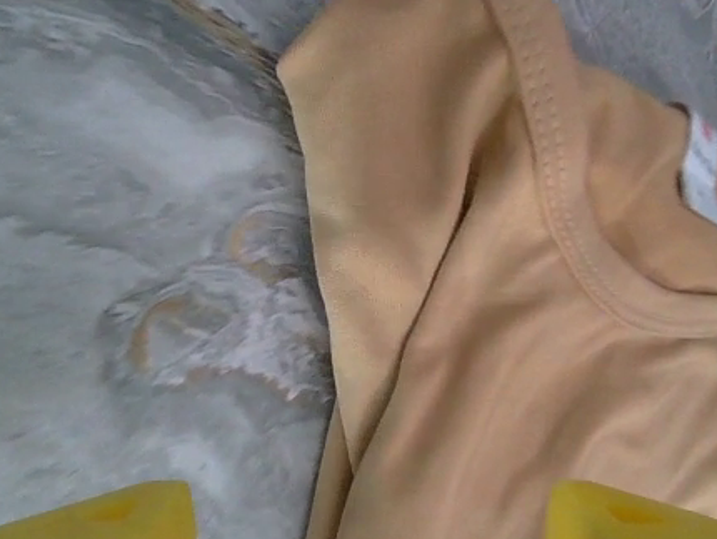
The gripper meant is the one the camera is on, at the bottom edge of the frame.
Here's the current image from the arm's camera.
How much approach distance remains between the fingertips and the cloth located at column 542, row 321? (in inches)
2.7 inches or so.
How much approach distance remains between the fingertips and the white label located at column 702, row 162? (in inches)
4.5 inches or so.
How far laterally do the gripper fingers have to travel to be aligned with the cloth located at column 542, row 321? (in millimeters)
About 42 millimeters right, I think.
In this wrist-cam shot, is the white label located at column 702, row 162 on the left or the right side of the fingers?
Right, judging by the image.
